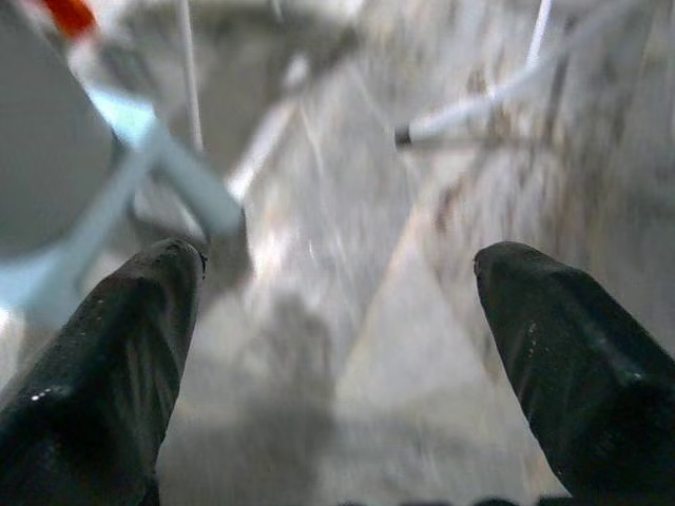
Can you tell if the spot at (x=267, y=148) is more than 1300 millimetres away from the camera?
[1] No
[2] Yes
1
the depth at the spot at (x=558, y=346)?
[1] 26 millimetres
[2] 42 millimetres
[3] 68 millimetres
3
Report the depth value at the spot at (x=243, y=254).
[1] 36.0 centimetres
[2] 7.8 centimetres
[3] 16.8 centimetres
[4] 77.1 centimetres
4
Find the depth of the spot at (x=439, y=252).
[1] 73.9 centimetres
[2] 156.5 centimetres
1
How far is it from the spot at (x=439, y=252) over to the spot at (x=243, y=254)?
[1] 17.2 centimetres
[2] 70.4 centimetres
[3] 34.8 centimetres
3
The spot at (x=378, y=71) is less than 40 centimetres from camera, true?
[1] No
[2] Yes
1
